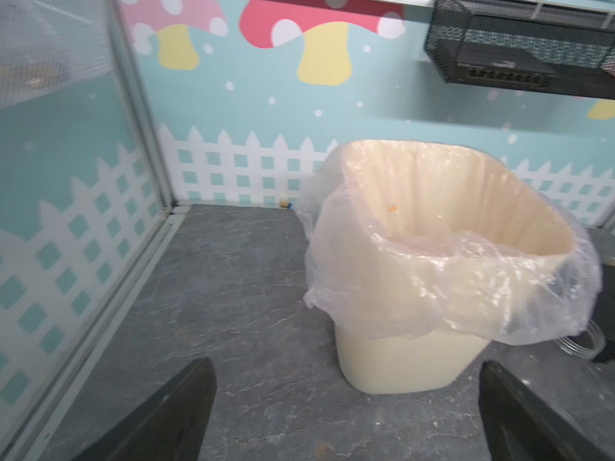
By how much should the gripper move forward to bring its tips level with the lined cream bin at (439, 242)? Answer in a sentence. For the fingertips to be even with the lined cream bin at (439, 242), the arm must advance 12.2 cm.
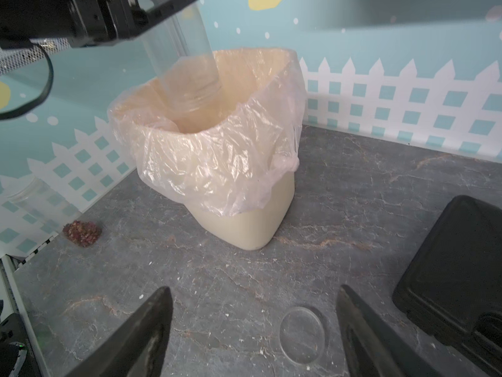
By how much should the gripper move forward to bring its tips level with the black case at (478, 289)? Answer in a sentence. For the fingertips to be even with the black case at (478, 289), the arm must advance 10.4 cm.
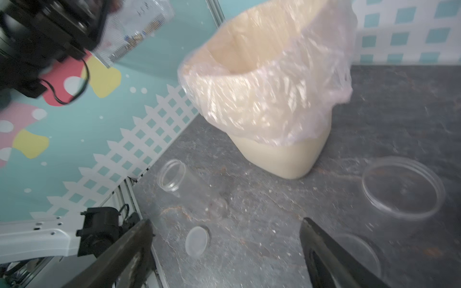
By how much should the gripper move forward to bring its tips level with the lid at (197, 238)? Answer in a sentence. For the fingertips to be even with the lid at (197, 238), the arm must advance 17.0 cm.
